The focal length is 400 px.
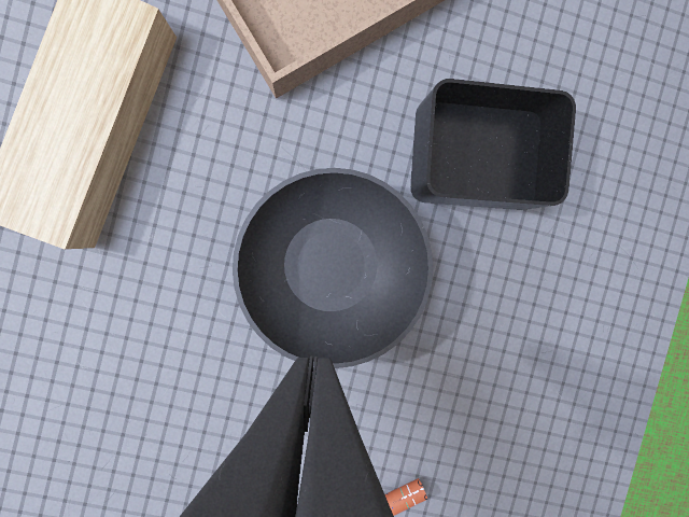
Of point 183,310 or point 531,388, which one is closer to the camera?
point 183,310

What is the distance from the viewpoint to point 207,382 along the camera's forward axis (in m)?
0.28

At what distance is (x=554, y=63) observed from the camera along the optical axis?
0.29 metres

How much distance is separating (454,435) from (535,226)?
0.544ft

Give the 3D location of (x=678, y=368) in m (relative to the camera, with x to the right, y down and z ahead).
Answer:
(0.879, 0.290, 1.041)

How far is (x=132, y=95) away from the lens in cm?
23.8

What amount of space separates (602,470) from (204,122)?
0.39m

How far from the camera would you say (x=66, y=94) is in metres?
0.23

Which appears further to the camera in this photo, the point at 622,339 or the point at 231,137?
the point at 622,339

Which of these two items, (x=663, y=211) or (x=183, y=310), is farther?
(x=663, y=211)

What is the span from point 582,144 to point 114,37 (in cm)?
31.8

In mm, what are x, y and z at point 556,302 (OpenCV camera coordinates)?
(158, 33, 297)

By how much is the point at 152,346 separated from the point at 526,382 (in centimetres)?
27.2

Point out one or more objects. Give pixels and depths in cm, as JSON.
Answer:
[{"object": "tray", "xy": [493, 145], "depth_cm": 28.3}, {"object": "block", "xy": [81, 117], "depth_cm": 22.8}, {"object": "battery", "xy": [406, 497], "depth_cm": 27.9}, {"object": "bowl", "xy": [333, 267], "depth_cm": 27.6}]

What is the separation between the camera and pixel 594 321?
0.30m

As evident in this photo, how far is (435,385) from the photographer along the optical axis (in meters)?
0.29

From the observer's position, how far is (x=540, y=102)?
0.875 feet

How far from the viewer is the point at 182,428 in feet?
0.90
